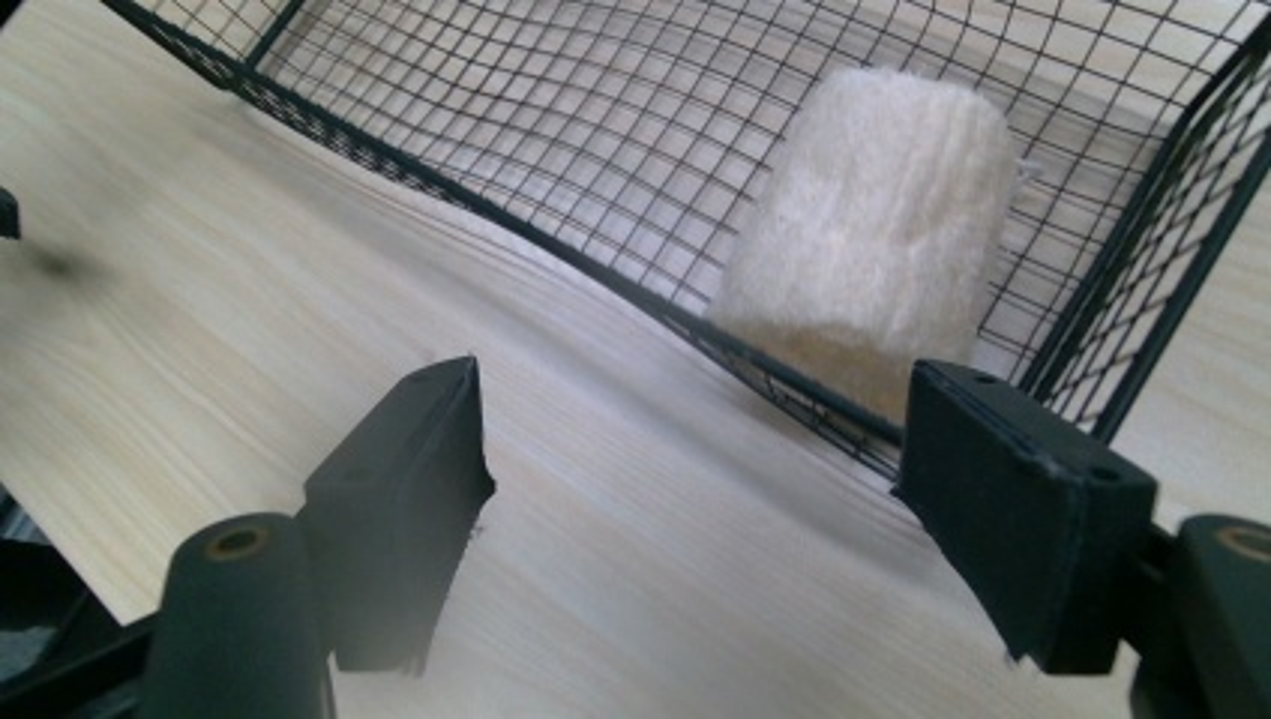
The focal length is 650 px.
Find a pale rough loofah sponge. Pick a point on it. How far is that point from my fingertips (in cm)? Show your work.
Where the fingertips would meet: pixel (686, 397), depth ~ 11.2 cm
Pale rough loofah sponge: pixel (852, 289), depth ~ 14.2 cm
Ahead = object depth - fingertip depth = 14.2 - 11.2 = 3.0 cm
Right of the fingertips ~ 3.9 cm
Down from the fingertips ~ -2.2 cm
Total distance = sqrt(ahead**2 + right**2 + down**2) = sqrt(3.0**2 + 3.9**2 + (-2.2)**2) = 5.4 cm
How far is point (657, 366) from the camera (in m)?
0.22
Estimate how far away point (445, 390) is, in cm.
8.8
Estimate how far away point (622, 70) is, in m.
0.26
